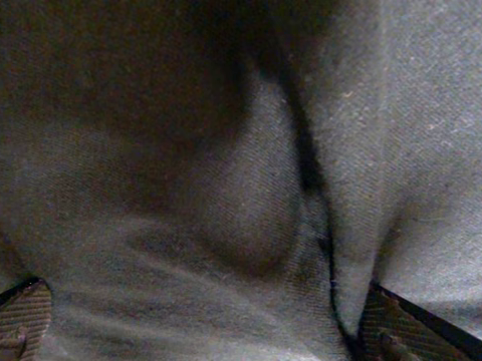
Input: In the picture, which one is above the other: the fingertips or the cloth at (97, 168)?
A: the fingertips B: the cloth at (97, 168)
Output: B
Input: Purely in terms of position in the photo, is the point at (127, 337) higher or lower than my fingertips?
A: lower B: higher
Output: A
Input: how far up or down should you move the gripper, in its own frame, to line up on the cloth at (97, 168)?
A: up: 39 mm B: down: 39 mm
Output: A
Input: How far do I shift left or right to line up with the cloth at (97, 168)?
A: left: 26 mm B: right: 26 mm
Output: A
